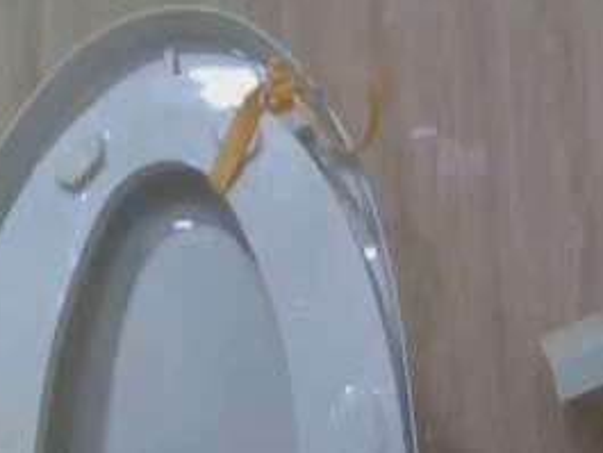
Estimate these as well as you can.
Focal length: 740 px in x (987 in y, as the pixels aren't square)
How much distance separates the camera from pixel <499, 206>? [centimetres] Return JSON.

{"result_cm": 86.0}

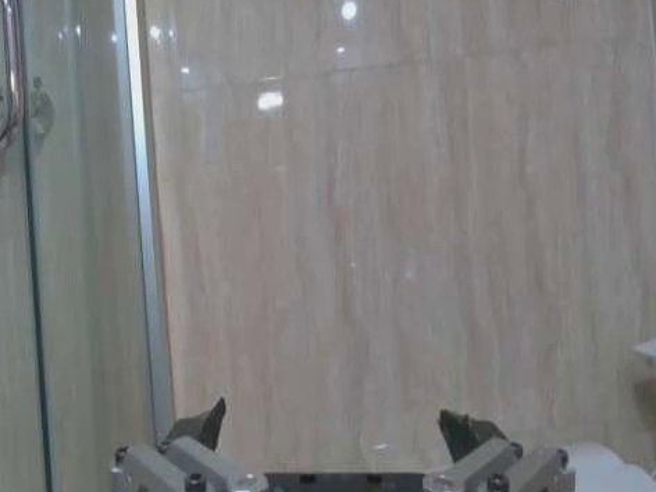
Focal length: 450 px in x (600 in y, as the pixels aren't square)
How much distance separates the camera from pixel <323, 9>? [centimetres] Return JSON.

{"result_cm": 95.4}

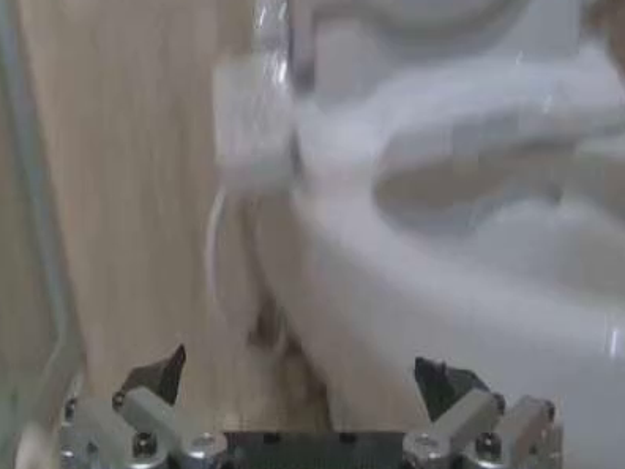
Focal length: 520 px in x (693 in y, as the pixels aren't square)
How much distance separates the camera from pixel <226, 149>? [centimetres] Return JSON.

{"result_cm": 37.7}

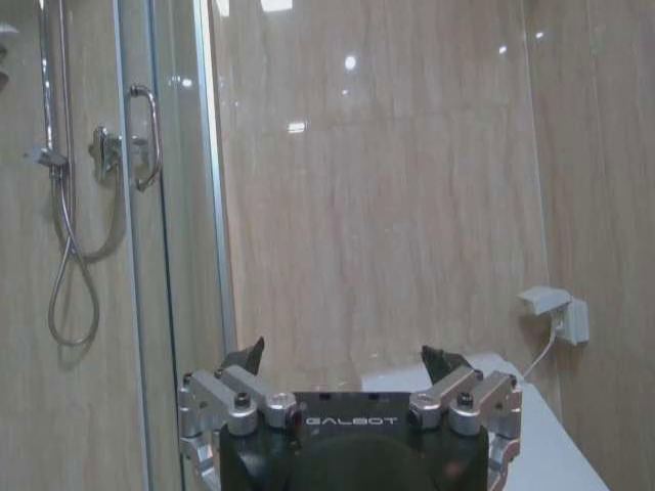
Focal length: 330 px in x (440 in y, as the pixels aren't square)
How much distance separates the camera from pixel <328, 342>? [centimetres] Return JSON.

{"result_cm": 107.1}

